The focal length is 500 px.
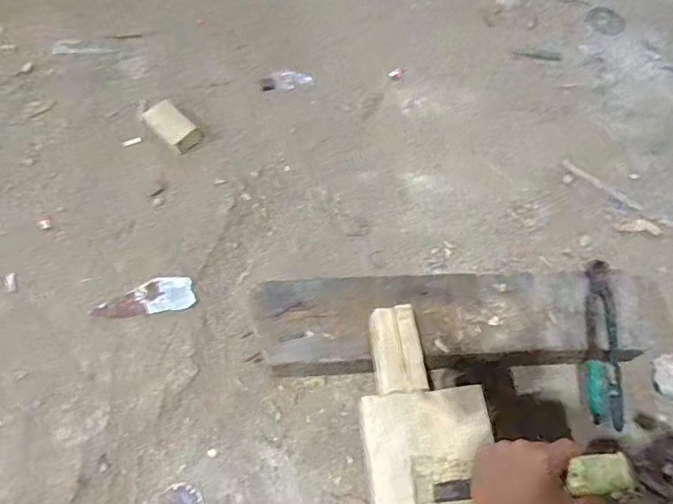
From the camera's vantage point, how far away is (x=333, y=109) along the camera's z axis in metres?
0.91

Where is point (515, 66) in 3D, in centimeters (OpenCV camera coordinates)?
(36.0, -37.3, 100.2)

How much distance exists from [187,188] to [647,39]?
1.01m

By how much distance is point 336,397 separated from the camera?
0.67 meters

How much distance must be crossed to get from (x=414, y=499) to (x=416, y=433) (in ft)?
0.21

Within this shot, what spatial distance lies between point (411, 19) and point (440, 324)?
2.367 ft

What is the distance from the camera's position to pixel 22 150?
842 millimetres

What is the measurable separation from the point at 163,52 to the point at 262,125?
0.27 m

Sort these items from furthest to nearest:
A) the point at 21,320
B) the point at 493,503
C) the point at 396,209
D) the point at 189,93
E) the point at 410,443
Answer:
the point at 189,93 > the point at 396,209 > the point at 21,320 > the point at 410,443 > the point at 493,503

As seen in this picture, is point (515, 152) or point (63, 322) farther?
point (515, 152)

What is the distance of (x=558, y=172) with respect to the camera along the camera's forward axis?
0.87m

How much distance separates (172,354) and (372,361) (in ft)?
0.91

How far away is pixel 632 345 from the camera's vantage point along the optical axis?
0.64 metres

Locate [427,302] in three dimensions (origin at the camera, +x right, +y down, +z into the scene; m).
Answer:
(0.121, 0.068, 0.667)

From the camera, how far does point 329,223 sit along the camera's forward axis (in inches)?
31.42

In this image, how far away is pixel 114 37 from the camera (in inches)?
38.00

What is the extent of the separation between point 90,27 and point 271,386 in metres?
0.79

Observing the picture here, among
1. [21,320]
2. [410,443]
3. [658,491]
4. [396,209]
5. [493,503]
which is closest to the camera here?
[493,503]

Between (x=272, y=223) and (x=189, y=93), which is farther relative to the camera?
(x=189, y=93)

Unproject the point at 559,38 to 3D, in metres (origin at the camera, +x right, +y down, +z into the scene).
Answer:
(0.466, -0.448, 1.043)

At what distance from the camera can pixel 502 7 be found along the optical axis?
1073 mm

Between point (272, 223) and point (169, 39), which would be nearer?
point (272, 223)

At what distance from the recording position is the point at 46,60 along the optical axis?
0.94 m
